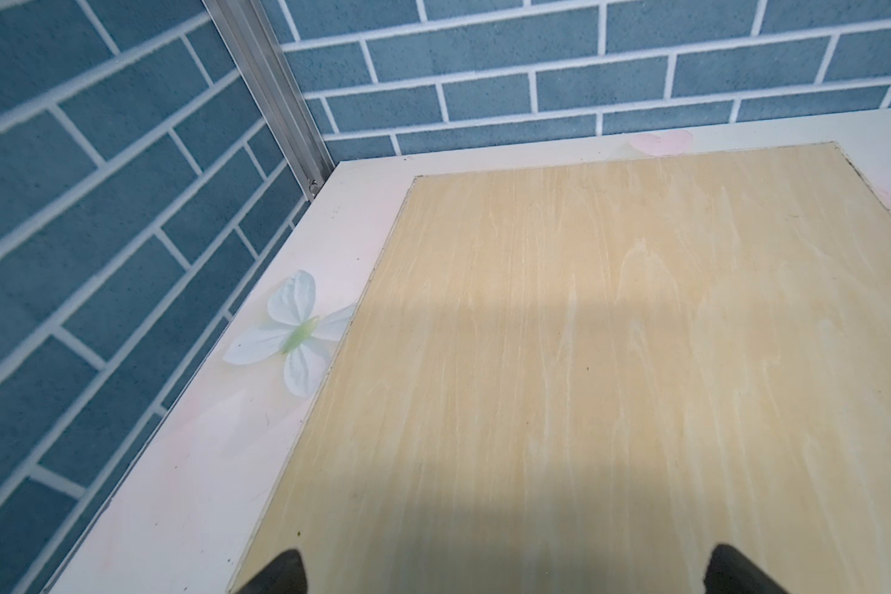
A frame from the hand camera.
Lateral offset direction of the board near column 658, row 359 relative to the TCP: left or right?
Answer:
right
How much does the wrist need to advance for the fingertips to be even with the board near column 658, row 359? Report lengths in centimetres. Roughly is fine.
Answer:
10
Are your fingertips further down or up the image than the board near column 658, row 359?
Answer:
down
